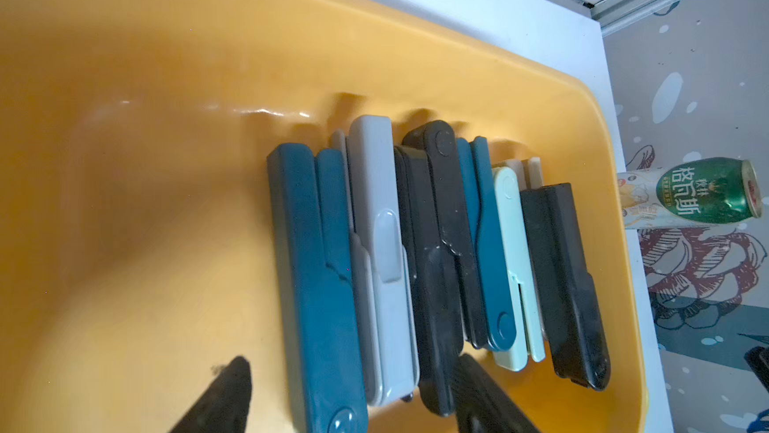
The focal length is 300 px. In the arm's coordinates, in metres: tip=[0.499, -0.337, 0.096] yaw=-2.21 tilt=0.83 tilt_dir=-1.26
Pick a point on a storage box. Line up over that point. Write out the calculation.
Storage box: at (112, 124)
Going straight down, the gripper lands at: (296, 335)
Error right in the picture ≈ -0.077 m
Error up in the picture ≈ 0.086 m
Picture right, in the arm's axes = (cos(yaw), sin(yaw)) = (cos(-2.21), sin(-2.21)) = (-0.597, -0.803)
Picture up, in the arm's axes = (-sin(yaw), cos(yaw)) = (0.803, -0.597)
Move = error right × picture right + error up × picture up = -0.077 × (-0.597, -0.803) + 0.086 × (0.803, -0.597) = (0.115, 0.010) m
Target = tip + move = (0.499, -0.337) + (0.115, 0.010) = (0.614, -0.327) m
Length of the move = √(0.115² + 0.010²) = 0.115 m
Lined up before the move (within 0.02 m)? 0.115 ≥ 0.02, so no
